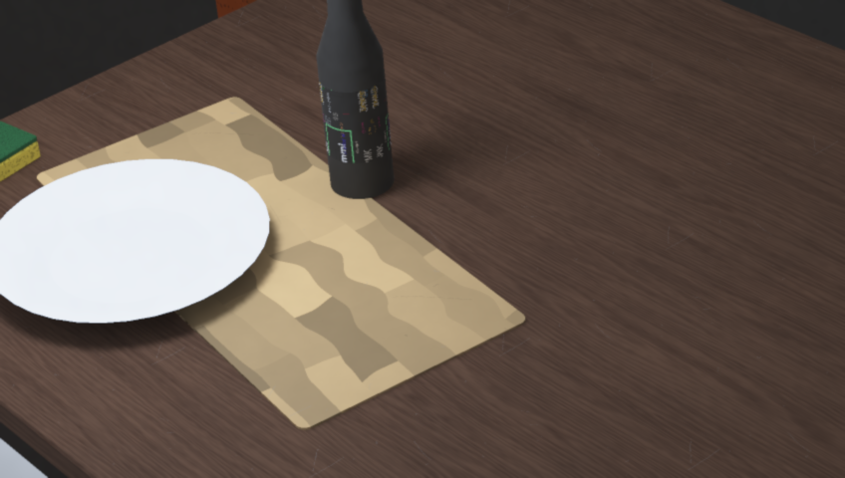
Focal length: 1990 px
Judging from the image, how far is the plate @ 130,240 from the spot at 308,56 (cm)? Round it. Answer in JSON.
Answer: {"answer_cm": 36}
Farther one, the spot at 308,56 or the spot at 356,76? Answer in JSON.
Answer: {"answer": "spot at 308,56"}
Seen from the camera, which is farther off, the spot at 400,62 or the spot at 63,297? Answer in JSON.
Answer: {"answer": "spot at 400,62"}
